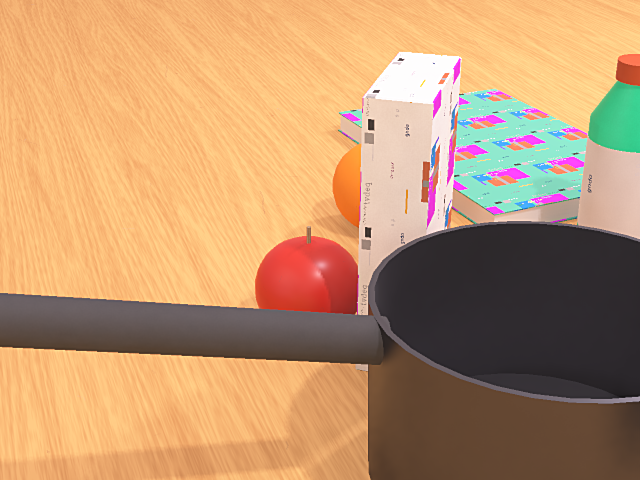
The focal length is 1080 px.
How far away from the viewer does the point at column 261, row 292 sit?
A. 62cm
B. 252cm
C. 125cm
D. 31cm
Answer: A. 62cm
How far away from the viewer does the point at column 596, row 461 sit?
A. 20cm
B. 43cm
Answer: B. 43cm
How far away from the viewer does the point at column 249, row 335 sit?
A. 26cm
B. 45cm
Answer: B. 45cm
How far away from the viewer does the point at column 25, row 350 sit?
A. 193cm
B. 63cm
C. 110cm
Answer: B. 63cm
How far away from the viewer does the point at column 625, row 408 sit?
A. 29cm
B. 42cm
Answer: B. 42cm
How far away from the viewer does the point at column 408, row 234 sit?
A. 30cm
B. 57cm
Answer: B. 57cm
Straight-line distance, the point at column 408, row 234 to the point at column 25, row 350?
A. 51cm
B. 24cm
Answer: B. 24cm
